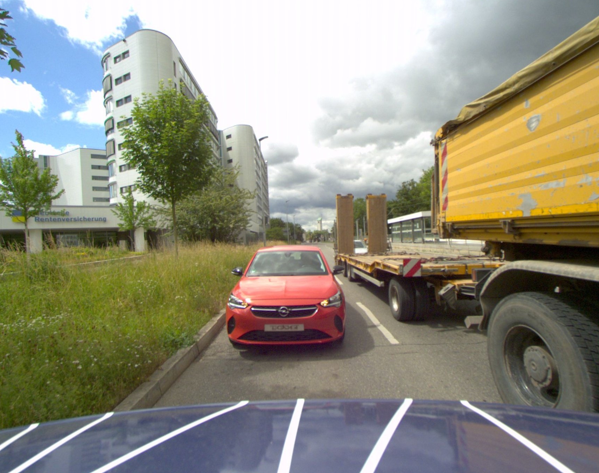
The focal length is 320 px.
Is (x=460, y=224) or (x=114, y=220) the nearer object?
(x=460, y=224)

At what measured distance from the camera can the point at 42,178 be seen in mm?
16970

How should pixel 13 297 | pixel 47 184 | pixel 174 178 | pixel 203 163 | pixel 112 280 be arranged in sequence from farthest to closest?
1. pixel 47 184
2. pixel 203 163
3. pixel 174 178
4. pixel 112 280
5. pixel 13 297

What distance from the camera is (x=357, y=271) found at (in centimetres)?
880

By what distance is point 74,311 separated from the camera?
5.35m

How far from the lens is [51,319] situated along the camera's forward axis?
514 centimetres

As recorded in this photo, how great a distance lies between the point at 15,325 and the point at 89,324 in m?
1.08

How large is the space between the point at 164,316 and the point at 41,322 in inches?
71.0

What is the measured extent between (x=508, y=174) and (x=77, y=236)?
48.9 m

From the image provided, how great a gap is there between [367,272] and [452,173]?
4.82m

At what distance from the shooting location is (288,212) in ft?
186

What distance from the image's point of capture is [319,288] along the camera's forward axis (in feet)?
15.7

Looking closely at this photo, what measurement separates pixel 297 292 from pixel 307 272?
1531 millimetres

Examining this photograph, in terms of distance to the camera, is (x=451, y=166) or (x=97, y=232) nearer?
(x=451, y=166)

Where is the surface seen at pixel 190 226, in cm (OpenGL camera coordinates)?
(-665, 58, -1953)

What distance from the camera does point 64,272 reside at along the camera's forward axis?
629 cm

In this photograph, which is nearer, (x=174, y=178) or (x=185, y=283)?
(x=185, y=283)

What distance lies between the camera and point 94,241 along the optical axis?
41.7 m

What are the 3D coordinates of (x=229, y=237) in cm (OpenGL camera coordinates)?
(-472, -8, -2165)

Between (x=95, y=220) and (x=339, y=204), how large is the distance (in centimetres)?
3242

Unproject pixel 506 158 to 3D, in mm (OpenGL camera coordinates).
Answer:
(1536, 575, -2360)

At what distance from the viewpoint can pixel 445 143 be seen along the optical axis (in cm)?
326

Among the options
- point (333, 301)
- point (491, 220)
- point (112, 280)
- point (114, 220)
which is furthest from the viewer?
point (114, 220)
